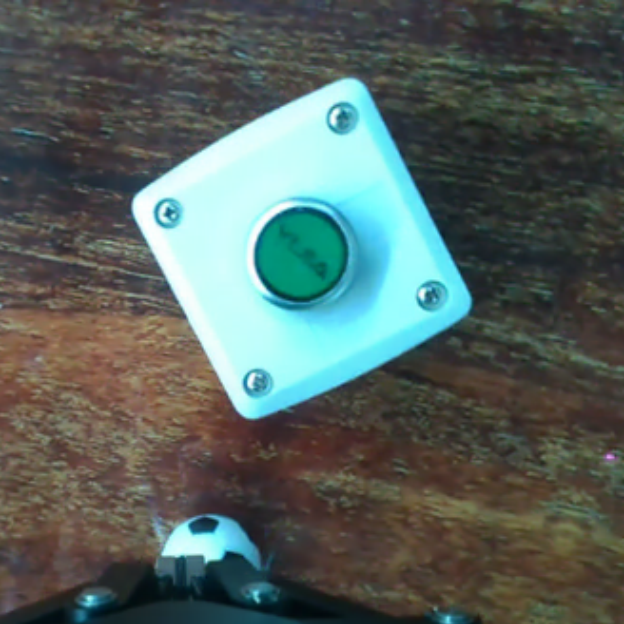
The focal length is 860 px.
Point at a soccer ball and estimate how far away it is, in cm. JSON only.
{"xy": [208, 535], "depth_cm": 28.7}
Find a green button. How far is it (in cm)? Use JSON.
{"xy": [299, 253], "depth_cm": 21.8}
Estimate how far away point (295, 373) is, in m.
0.233
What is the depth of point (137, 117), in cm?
30.2
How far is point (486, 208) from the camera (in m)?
0.296
